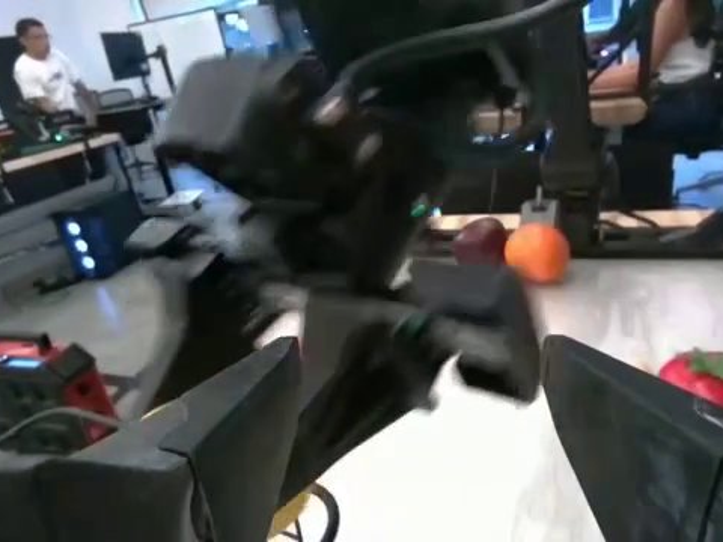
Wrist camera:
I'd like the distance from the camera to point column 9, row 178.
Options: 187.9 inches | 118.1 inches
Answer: 118.1 inches
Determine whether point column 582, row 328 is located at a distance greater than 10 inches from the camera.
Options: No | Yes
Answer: Yes
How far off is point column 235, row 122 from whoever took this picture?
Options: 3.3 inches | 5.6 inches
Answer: 5.6 inches
